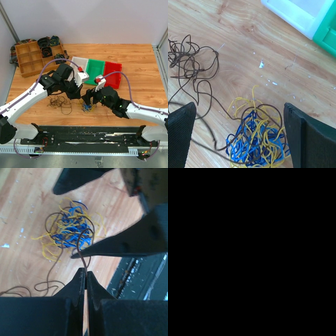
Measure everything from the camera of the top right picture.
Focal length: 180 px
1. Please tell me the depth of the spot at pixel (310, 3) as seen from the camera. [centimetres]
31.6 cm
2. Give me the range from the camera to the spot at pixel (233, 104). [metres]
0.295 m
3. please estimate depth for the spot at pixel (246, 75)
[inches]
12.0 in
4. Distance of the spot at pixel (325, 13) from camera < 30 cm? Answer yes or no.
Yes
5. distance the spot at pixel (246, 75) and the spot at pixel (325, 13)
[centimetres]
15.2 cm
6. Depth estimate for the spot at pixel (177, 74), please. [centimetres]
35.0 cm
